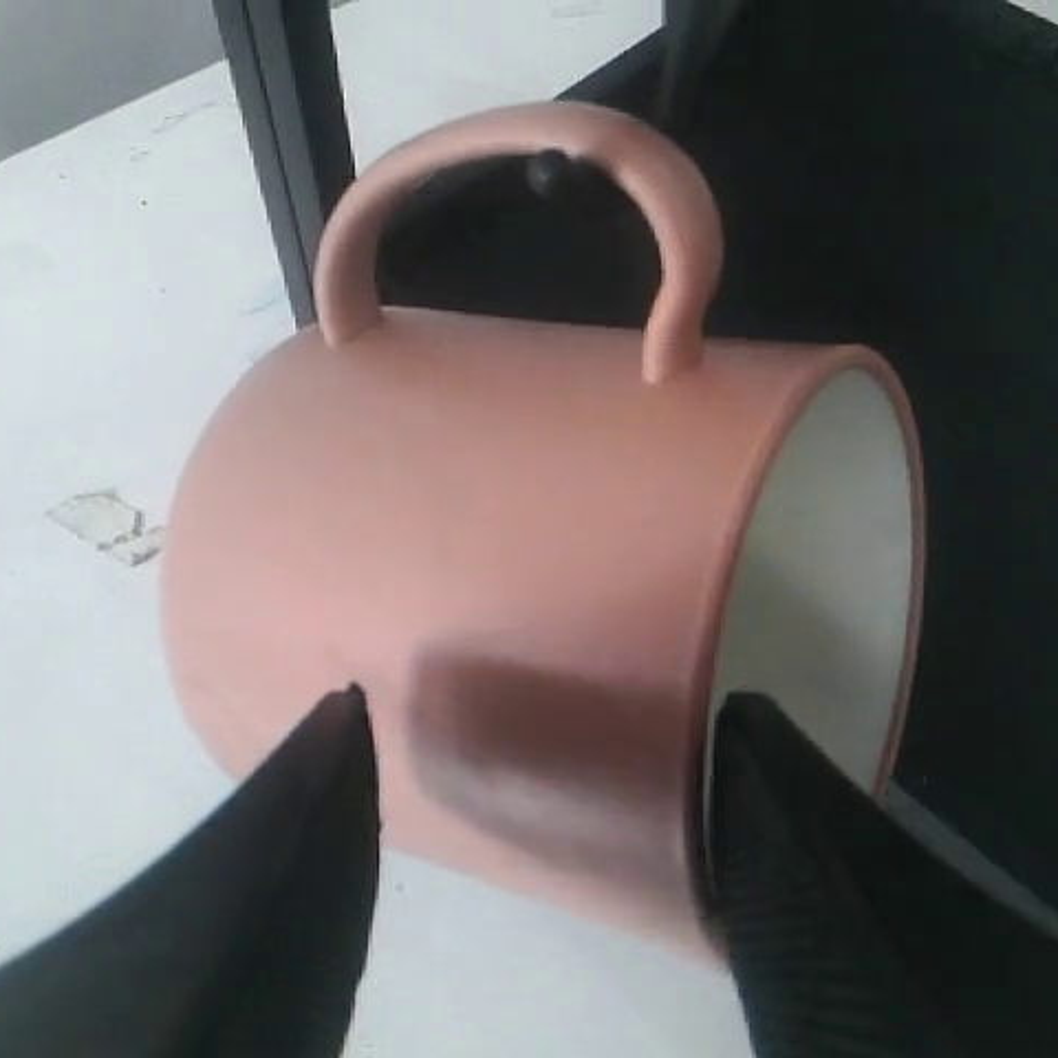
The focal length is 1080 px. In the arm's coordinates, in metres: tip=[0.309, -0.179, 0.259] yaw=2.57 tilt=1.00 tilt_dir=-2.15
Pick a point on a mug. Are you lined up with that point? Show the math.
Mug: at (490, 505)
Spot straight below the gripper: (546, 770)
Offset right in the image ≈ -0.007 m
Offset up in the image ≈ 0.030 m
Image right, in the arm's axes = (cos(yaw), sin(yaw)) = (cos(2.57), sin(2.57)) = (-0.841, 0.541)
Image up, in the arm's axes = (-sin(yaw), cos(yaw)) = (-0.541, -0.841)
Move = offset right × image right + offset up × image up = -0.007 × (-0.841, 0.541) + 0.030 × (-0.541, -0.841) = (-0.010, -0.029) m
Target = tip + move = (0.309, -0.179) + (-0.010, -0.029) = (0.299, -0.208) m
Distance to move = √((-0.010)² + (-0.029)²) = 0.031 m
Lined up (within 0.02 m)? 0.031 ≥ 0.02, so no
